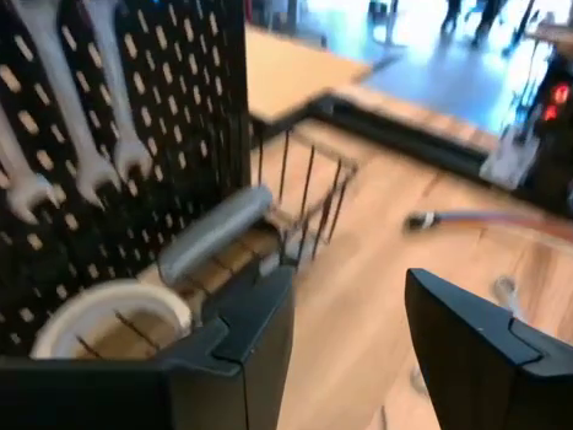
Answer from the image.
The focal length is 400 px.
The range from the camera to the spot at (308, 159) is 57.4 cm.
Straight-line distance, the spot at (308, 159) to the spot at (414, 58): 325.8 cm.
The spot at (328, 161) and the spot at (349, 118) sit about 11.5 cm from each other.
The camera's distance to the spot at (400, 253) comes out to 42.8 cm.
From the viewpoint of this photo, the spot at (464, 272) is 40.8 cm away.
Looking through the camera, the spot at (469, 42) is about 373.3 cm away.
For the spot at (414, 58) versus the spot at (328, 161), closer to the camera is the spot at (328, 161).
